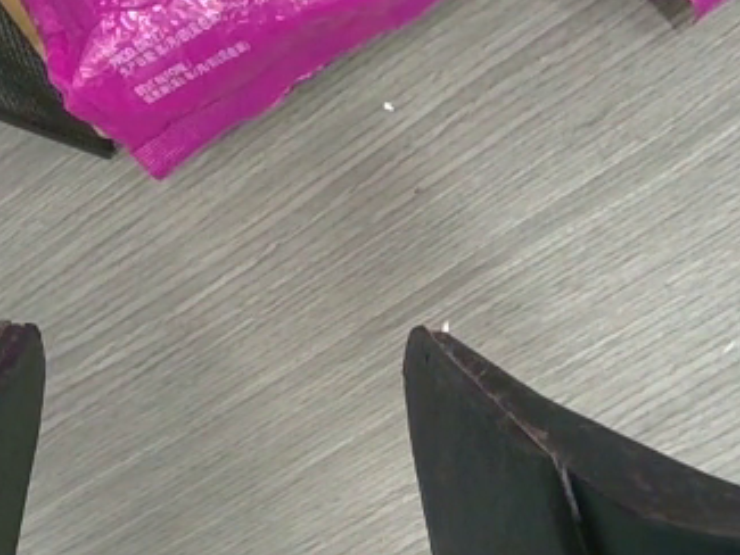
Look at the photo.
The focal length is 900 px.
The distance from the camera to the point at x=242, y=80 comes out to 25.0 cm.
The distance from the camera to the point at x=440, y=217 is 28.8 cm.
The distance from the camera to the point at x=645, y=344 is 27.8 cm.
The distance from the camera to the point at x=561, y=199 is 28.2 cm.
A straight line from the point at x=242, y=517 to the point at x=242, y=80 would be 14.4 cm long.
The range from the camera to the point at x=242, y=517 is 29.7 cm.
